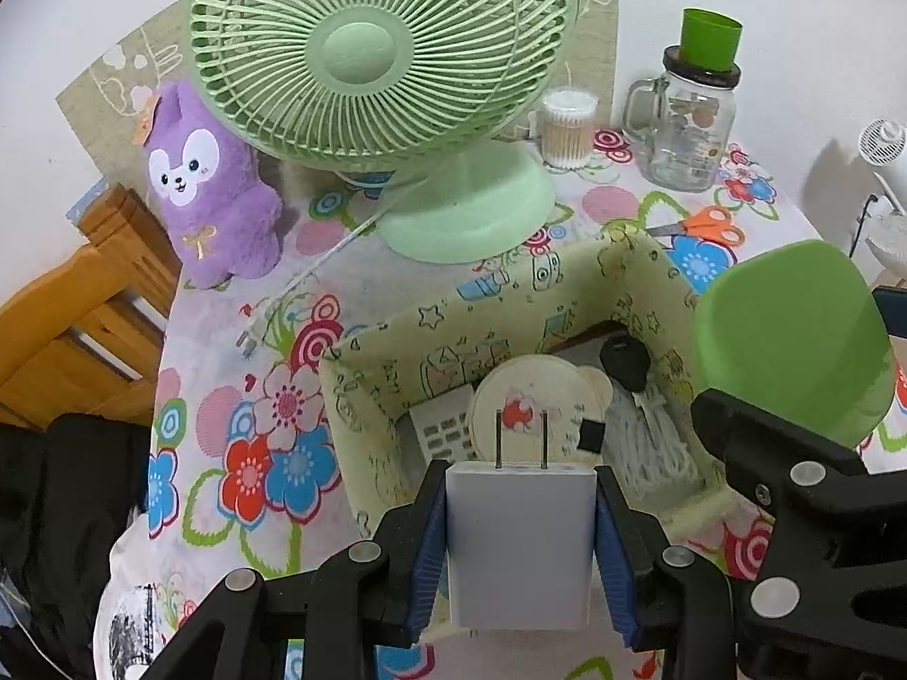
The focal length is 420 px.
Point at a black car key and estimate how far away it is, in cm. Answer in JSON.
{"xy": [625, 359], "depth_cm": 25.4}
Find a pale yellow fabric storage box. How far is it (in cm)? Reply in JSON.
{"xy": [389, 338], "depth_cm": 21.3}
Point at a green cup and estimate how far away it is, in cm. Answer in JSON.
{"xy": [711, 42], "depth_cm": 24.3}
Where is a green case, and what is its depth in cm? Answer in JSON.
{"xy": [799, 332], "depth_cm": 12.8}
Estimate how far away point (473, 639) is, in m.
0.219
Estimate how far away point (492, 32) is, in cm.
15.3
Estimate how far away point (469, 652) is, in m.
0.215
